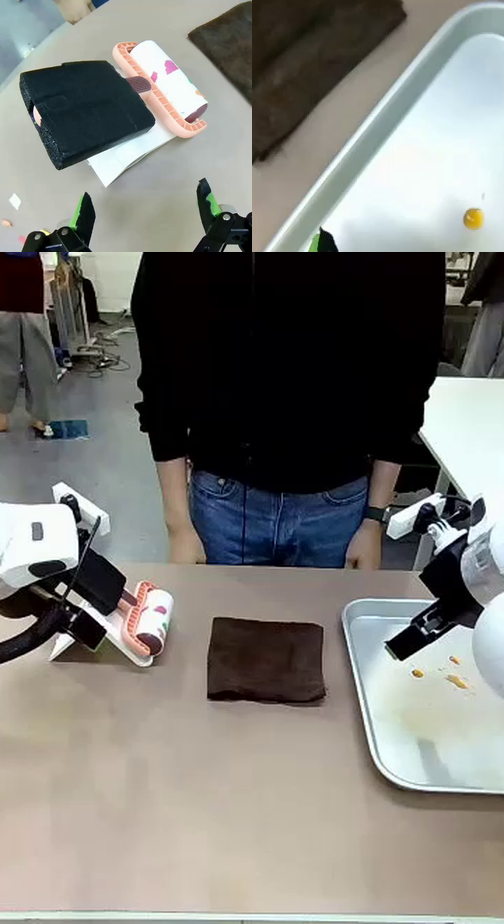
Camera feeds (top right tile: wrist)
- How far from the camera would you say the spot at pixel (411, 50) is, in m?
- 0.266 m
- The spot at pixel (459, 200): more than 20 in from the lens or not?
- no
